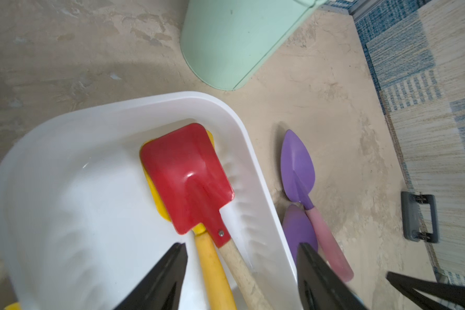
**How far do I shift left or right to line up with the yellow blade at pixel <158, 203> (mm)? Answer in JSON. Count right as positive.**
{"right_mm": -81}

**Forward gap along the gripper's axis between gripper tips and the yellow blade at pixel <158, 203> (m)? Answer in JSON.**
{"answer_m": 0.068}

